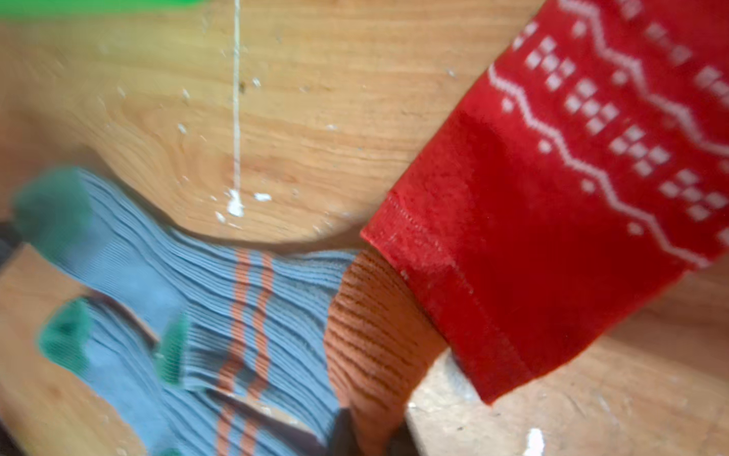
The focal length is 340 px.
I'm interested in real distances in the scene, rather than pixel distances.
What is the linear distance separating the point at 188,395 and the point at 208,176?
126 millimetres

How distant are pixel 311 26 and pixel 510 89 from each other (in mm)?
96

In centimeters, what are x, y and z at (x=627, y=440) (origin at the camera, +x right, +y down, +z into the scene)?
(8.7, 6.5, 11.0)

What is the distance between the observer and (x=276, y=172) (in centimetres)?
17.5

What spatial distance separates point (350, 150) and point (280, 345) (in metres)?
0.098

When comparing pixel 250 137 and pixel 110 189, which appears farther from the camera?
pixel 110 189

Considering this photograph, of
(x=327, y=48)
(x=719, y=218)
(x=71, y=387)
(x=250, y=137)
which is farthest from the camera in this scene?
(x=71, y=387)

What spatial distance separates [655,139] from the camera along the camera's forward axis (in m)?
0.090

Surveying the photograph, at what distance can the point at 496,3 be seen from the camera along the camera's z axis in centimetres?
11.8

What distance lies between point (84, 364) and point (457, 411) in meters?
0.293

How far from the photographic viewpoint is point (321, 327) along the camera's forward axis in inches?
6.32

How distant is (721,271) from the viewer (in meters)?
0.096

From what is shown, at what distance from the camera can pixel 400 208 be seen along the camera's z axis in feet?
0.421

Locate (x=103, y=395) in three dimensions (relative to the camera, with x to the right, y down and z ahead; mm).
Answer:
(-208, 125, 279)

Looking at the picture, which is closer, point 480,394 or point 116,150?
point 480,394

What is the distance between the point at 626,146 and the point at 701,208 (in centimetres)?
2.4

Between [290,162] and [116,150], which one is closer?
[290,162]

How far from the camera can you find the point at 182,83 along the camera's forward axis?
205 mm

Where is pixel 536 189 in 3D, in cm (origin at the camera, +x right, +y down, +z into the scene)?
(5.5, -1.1, 10.8)

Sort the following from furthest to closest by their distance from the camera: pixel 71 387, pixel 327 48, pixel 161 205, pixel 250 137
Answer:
pixel 71 387 > pixel 161 205 > pixel 250 137 > pixel 327 48

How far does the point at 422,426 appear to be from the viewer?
14.7 cm

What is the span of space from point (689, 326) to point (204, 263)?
217mm

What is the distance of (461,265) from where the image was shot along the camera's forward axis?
11.9 cm
